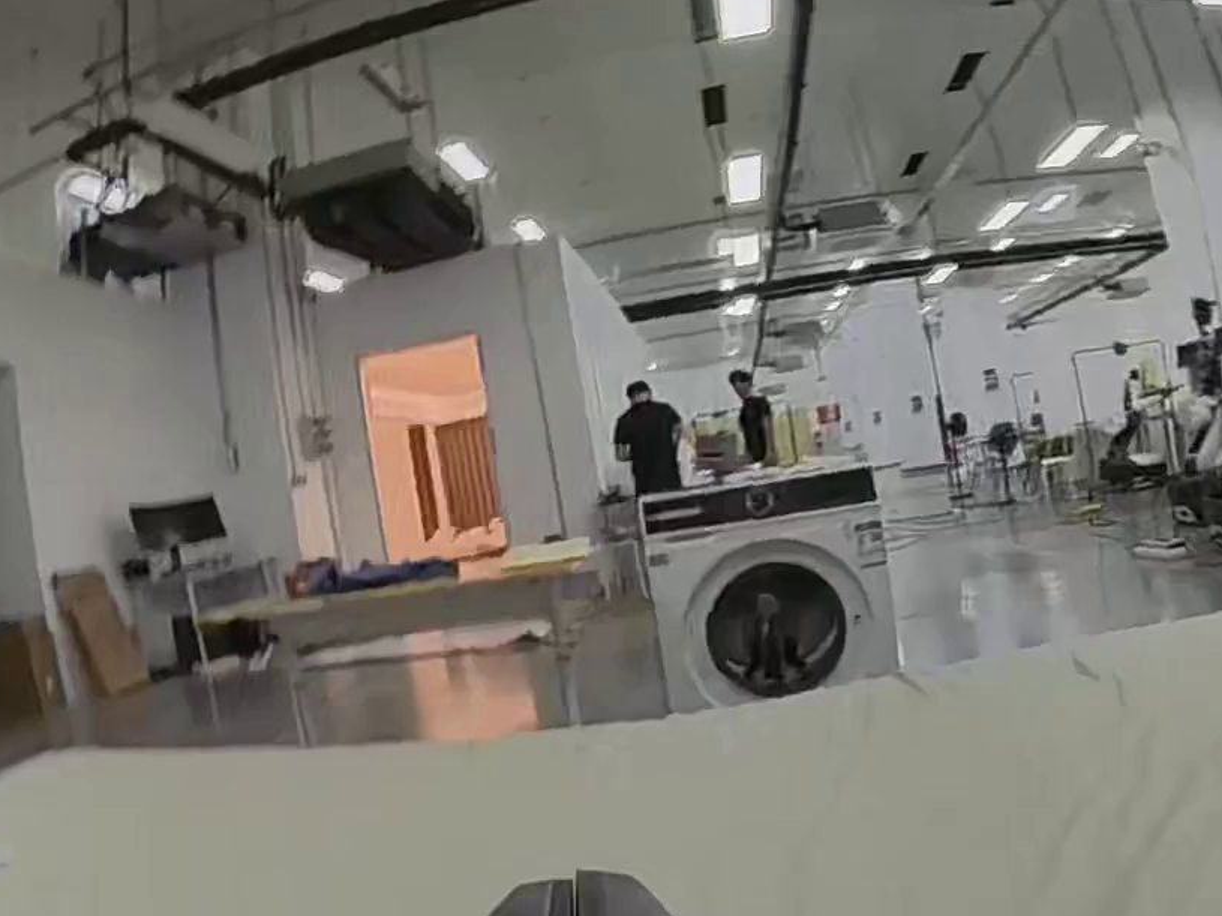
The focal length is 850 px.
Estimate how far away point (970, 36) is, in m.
7.78
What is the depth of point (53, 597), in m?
4.98
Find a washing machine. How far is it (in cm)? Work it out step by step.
Location: (769, 565)
Edges: (652, 602), (884, 564)
Apparent size = √((884 − 652)² + (602 − 564)²) = 235 px
Real size ≈ 58.5 cm
Depth = focal length × real size / apparent size = 850 × 58.5 / 235 = 211.6 cm
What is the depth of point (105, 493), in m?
5.61
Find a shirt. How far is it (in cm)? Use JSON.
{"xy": [649, 422], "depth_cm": 622.8}
